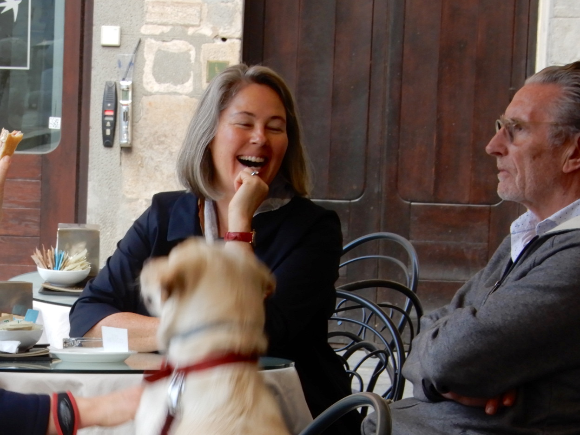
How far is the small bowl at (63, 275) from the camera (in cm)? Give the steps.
Opposite edges: (36, 270), (89, 272)
Actual size ≈ 11.8 cm
Size in the image = √((89 - 36)² + (272 - 270)²) = 53 px
Focal length ≈ 2890 px
Depth = focal length · actual size / size in the image = 2890 · 11.8 / 53 = 643.4 cm
